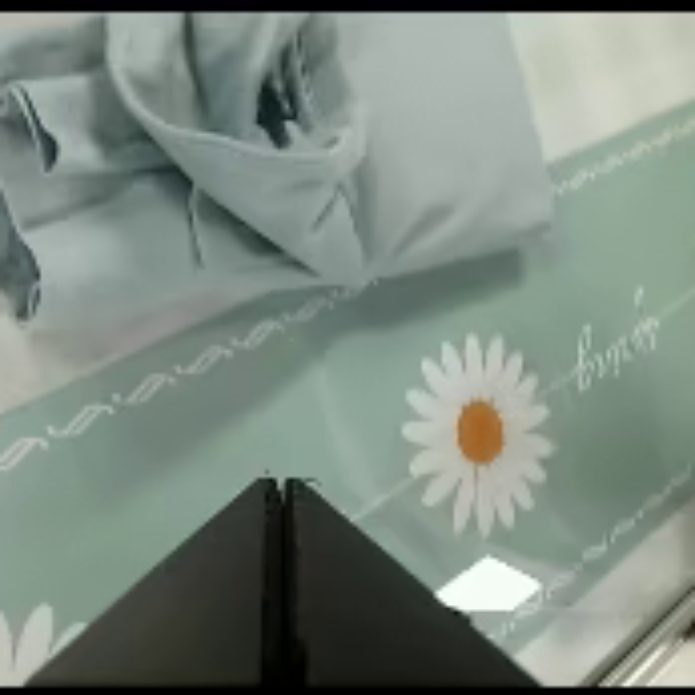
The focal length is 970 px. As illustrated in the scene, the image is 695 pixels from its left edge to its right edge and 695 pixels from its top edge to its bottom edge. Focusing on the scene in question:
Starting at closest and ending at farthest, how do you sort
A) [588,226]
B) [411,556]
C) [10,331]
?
[10,331] < [411,556] < [588,226]

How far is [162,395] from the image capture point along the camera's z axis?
448mm

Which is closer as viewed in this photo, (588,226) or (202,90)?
(202,90)

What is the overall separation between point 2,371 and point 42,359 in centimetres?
1.9

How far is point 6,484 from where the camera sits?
15.74 inches

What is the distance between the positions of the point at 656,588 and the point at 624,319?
17.9 cm

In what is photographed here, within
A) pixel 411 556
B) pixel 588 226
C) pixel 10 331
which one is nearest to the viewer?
pixel 10 331

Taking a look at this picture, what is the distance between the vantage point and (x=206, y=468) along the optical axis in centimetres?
45.7

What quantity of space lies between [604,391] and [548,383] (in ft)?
0.174

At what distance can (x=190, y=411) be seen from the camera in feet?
1.495

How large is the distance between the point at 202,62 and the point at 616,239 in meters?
0.338

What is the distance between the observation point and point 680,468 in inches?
26.54

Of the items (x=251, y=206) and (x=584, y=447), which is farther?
(x=584, y=447)

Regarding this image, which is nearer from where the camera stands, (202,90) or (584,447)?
(202,90)

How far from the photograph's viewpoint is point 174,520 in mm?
444

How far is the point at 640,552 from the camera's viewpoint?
63.9 centimetres

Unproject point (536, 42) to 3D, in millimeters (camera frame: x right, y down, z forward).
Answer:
(121, -196, 631)

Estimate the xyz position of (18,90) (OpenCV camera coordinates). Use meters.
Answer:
(-0.136, -0.107, 0.395)

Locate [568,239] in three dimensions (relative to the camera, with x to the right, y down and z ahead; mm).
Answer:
(142, -70, 631)

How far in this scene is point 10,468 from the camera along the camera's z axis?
402mm

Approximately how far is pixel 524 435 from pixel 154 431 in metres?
0.244

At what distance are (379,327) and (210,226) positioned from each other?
0.430 feet

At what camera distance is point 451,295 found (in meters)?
0.565
